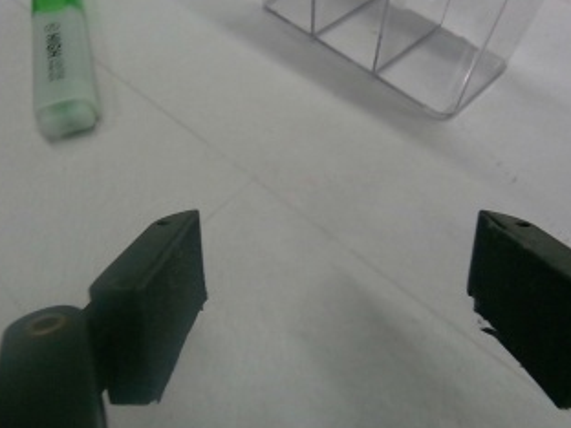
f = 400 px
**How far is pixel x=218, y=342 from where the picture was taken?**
135 mm

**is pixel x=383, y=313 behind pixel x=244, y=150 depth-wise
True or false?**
false

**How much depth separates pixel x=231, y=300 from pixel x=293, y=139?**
36 mm

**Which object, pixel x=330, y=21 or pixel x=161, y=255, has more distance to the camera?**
pixel x=330, y=21

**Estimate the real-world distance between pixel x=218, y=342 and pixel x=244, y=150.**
82 mm

